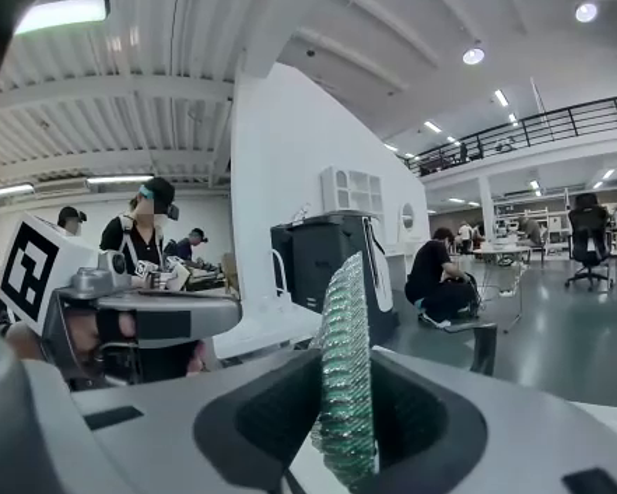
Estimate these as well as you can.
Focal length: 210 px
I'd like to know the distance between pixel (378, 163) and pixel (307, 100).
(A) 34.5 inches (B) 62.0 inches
(B) 62.0 inches
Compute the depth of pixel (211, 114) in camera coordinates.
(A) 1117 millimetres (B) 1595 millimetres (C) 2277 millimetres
(C) 2277 millimetres
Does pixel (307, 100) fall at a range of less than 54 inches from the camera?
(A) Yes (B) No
(B) No
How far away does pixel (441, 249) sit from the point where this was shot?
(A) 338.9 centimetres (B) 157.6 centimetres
(B) 157.6 centimetres
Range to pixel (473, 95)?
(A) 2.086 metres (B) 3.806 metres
(B) 3.806 metres
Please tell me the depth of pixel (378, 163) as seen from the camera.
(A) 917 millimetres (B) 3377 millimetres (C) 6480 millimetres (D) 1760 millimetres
(B) 3377 millimetres
